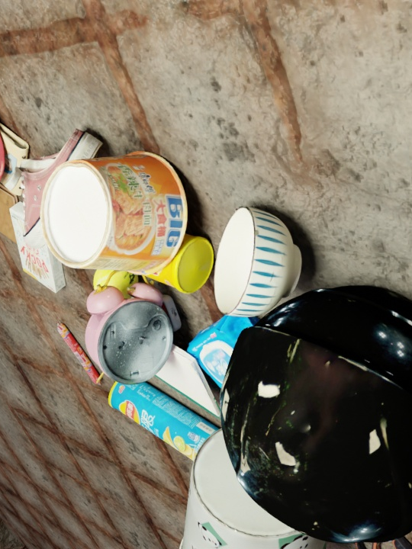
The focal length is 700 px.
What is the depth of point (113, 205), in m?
0.76
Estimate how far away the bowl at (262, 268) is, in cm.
74.1
